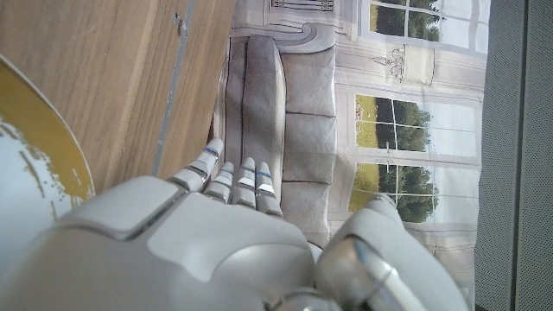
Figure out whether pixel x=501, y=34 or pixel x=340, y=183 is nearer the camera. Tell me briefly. That would be pixel x=340, y=183.
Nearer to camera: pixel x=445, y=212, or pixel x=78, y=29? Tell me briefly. Pixel x=78, y=29 is closer.
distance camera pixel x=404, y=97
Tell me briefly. Maybe 62.3 cm.
